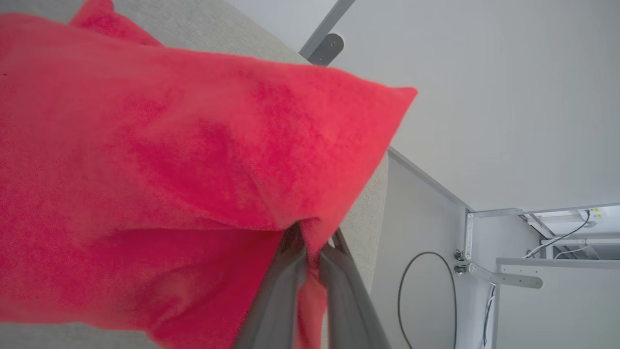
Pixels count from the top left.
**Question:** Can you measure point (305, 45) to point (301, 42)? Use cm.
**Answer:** Straight line: 1 cm.

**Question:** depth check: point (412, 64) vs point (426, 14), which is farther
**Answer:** I think point (412, 64).

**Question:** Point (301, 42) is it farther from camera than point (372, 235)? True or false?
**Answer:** true

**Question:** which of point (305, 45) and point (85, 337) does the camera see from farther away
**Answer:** The more distant is point (305, 45).

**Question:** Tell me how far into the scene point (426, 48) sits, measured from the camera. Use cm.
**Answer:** Around 44 cm.

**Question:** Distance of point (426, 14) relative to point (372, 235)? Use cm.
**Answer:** roughly 38 cm

